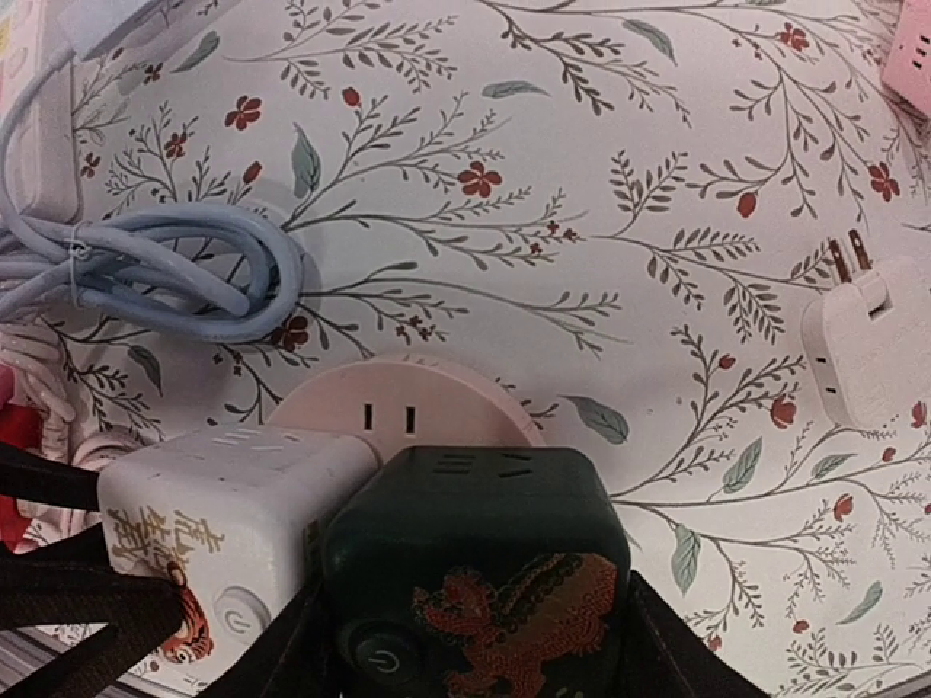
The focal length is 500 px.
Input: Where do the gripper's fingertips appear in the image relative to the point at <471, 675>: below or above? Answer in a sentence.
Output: In the image, the gripper's fingertips are above the point at <471, 675>.
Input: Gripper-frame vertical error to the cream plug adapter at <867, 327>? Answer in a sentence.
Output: Go 3.3cm up.
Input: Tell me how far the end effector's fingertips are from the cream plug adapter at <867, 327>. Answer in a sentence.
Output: That's about 16.8cm.
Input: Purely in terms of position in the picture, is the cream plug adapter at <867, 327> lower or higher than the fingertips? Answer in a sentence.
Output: In the picture, the cream plug adapter at <867, 327> appears higher than the fingertips.
